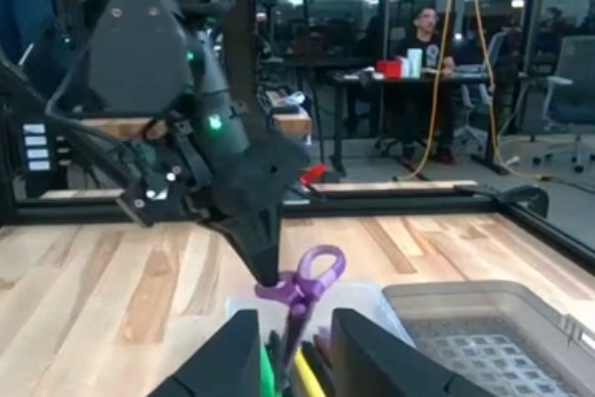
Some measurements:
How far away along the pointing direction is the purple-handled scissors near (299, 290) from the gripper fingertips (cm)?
About 25.8 cm
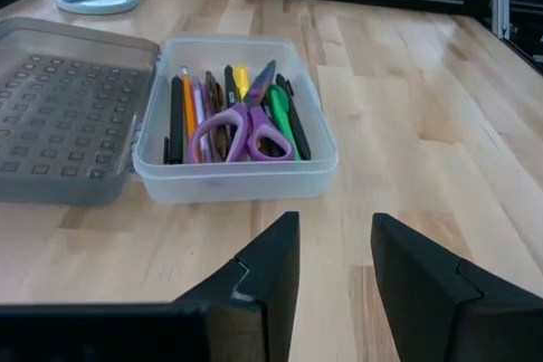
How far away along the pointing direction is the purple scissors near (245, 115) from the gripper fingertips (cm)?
About 19.1 cm
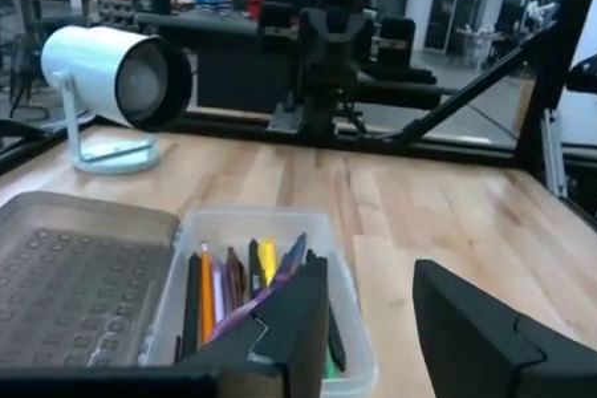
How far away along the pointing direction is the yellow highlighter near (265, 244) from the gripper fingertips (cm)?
About 28.6 cm
